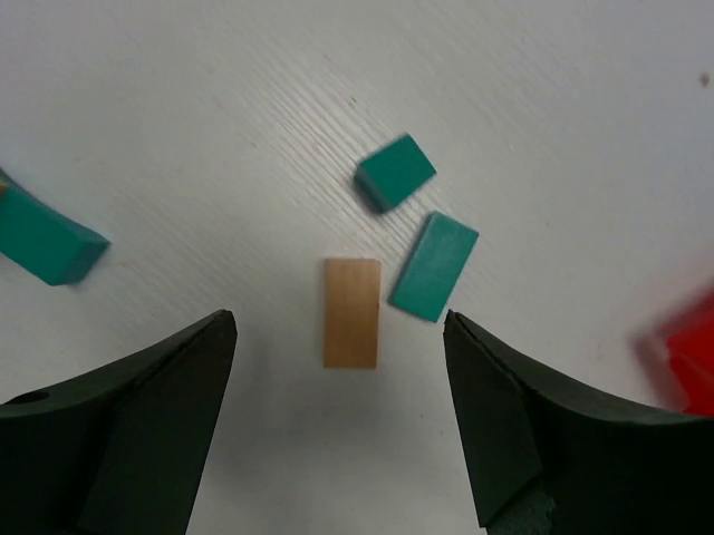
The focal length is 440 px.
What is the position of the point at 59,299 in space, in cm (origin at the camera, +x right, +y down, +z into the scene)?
(-14.4, 1.2, 20.9)

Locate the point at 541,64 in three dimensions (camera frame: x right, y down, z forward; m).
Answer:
(0.094, -0.107, 0.221)

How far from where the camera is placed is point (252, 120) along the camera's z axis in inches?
8.31

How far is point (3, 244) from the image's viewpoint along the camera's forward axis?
0.183 meters

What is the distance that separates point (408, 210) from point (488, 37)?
9.6cm

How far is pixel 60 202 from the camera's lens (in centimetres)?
20.6

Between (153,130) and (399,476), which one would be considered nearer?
(153,130)

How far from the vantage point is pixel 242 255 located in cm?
21.5

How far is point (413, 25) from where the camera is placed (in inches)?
8.44

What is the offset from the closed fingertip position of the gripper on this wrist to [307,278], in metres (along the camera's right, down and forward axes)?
(-0.019, -0.015, 0.069)

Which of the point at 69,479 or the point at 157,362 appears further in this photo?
the point at 157,362

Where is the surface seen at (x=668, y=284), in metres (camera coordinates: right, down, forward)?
(0.170, 0.006, 0.236)

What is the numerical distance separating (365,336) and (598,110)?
0.169 metres

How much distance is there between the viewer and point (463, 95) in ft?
0.718

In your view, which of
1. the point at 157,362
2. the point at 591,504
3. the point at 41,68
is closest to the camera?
the point at 591,504

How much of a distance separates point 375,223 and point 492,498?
0.476ft

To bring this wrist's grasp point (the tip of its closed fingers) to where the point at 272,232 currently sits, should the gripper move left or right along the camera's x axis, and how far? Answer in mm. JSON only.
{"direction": "left", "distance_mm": 35}

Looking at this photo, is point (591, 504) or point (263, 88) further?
point (263, 88)

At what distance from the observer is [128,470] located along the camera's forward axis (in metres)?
0.081

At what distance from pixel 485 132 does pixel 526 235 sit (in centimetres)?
5.7

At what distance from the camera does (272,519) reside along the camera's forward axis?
0.739 ft

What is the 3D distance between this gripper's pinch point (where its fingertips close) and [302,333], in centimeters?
7.5

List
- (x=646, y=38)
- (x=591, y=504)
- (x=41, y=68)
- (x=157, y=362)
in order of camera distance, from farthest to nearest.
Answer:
(x=646, y=38), (x=41, y=68), (x=157, y=362), (x=591, y=504)

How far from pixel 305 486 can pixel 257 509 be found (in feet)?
0.090

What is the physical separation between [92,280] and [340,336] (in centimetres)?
12.4

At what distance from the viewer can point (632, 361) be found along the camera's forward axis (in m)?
0.237

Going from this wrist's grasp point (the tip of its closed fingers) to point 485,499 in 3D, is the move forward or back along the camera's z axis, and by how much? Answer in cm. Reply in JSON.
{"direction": "back", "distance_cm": 4.6}
